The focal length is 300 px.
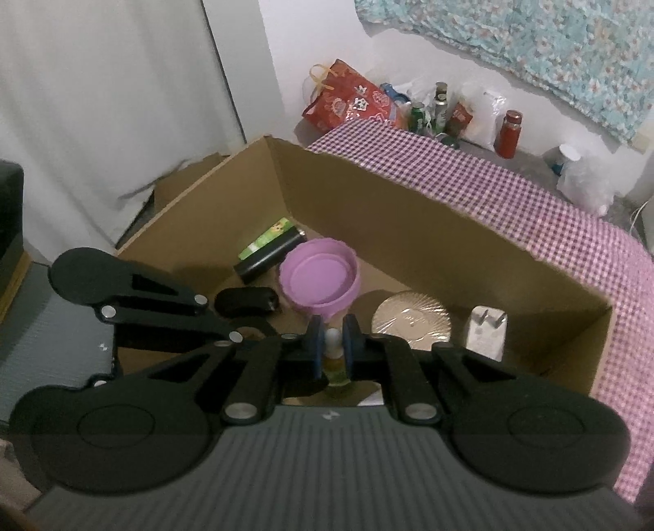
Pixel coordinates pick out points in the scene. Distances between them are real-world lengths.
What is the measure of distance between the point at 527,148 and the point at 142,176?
5.427 ft

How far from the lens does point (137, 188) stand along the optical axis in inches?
41.19

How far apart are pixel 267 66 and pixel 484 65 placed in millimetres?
839

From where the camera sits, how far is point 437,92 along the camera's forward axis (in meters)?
1.083

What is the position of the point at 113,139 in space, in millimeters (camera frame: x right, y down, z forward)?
(-827, -445, 854)

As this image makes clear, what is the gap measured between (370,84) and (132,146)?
1.004 m

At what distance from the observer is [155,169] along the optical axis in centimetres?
107.8

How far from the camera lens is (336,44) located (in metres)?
1.012

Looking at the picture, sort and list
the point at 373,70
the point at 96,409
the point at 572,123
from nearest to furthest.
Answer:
1. the point at 96,409
2. the point at 572,123
3. the point at 373,70

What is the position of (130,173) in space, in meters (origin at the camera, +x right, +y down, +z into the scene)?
(-0.822, -0.339, 0.991)

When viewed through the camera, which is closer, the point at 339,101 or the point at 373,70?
the point at 339,101

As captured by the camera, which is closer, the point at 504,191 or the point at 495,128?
the point at 504,191

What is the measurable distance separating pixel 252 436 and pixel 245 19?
1.106 meters

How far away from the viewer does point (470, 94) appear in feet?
3.544

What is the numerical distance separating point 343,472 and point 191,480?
27mm

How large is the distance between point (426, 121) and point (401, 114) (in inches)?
4.84

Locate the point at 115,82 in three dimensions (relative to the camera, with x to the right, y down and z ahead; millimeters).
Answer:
(-777, -621, 732)

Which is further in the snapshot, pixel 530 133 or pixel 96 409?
pixel 530 133

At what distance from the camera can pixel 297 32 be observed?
841mm

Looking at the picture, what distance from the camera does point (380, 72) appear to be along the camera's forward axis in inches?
49.44

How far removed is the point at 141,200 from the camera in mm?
1096

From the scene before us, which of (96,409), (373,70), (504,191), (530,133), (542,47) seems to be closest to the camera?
(96,409)

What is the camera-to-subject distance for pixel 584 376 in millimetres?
155
